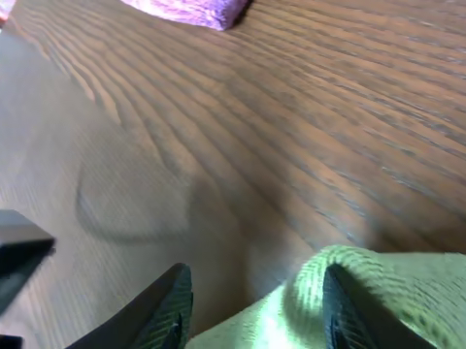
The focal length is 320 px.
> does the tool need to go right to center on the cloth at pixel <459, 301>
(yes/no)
Yes
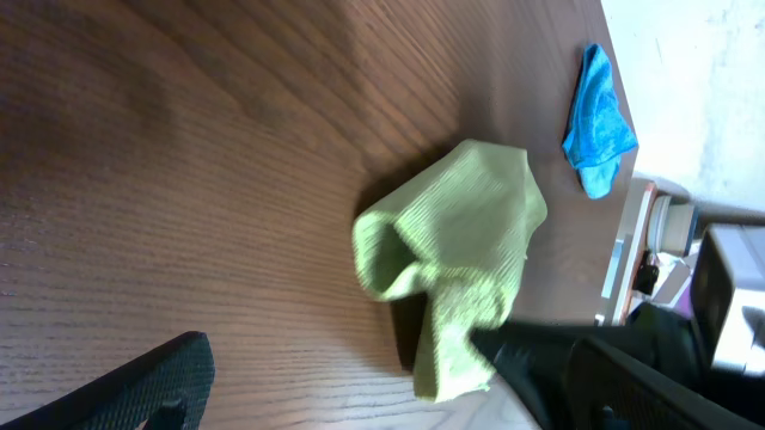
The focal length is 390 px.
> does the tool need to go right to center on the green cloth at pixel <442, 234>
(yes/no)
Yes
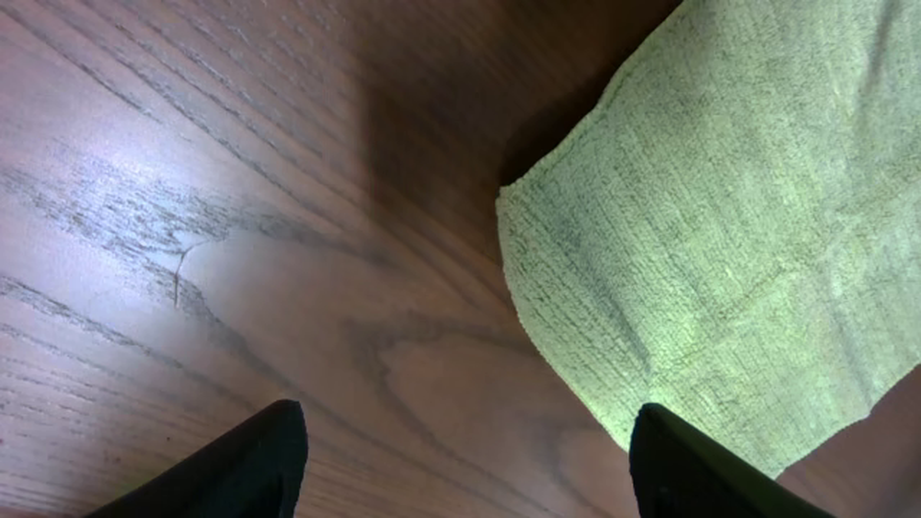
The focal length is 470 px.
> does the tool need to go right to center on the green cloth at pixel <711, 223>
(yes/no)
Yes
